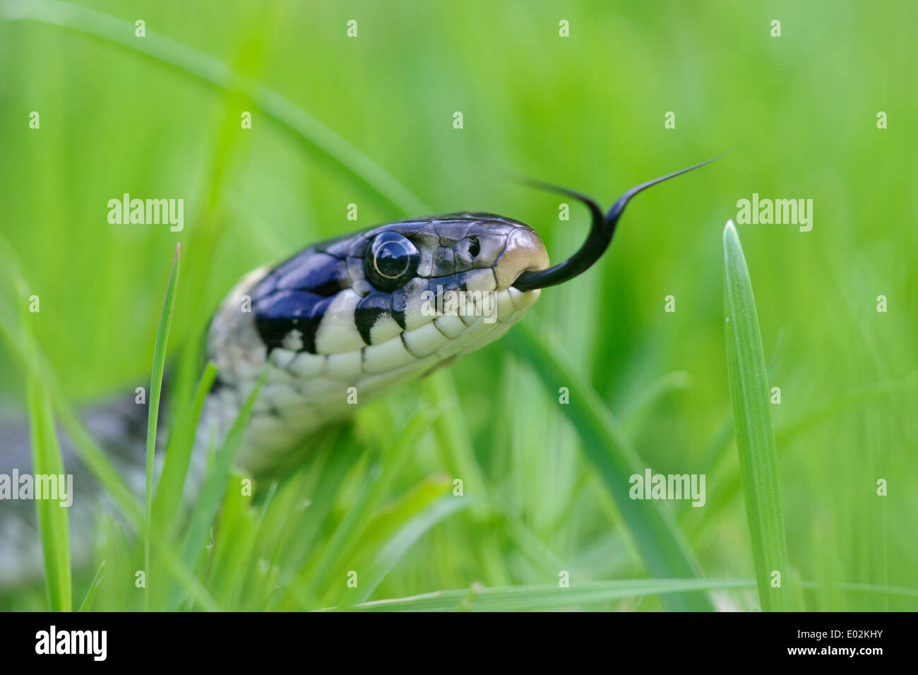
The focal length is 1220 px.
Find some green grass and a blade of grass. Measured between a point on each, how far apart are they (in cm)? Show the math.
Green grass: pixel (753, 427), depth ~ 8.6 cm
Blade of grass: pixel (551, 593), depth ~ 8.9 cm
Difference across the image ~ 1.9 cm
Depth difference = 8.9 - 8.6 = 0.3 cm
Total distance = sqrt(difference across the image**2 + depth difference**2) = sqrt(1.9**2 + 0.3**2) = 1.9 cm
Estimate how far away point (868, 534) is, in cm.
9.9
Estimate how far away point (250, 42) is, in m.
0.099
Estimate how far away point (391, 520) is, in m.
0.099
